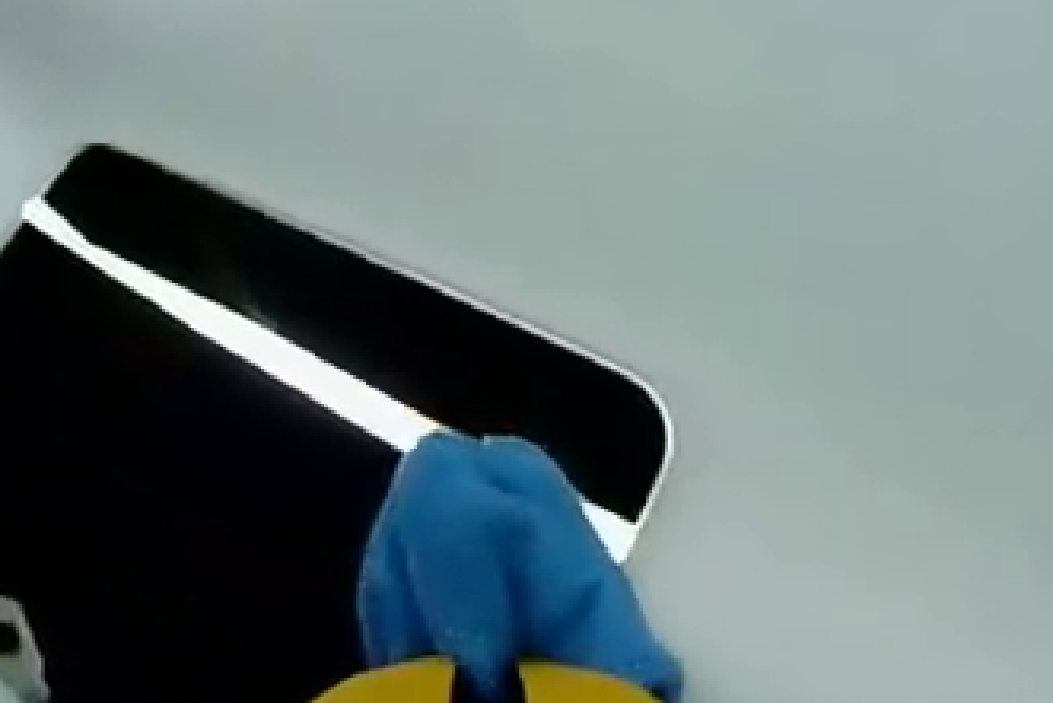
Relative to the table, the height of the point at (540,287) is 0.0cm.
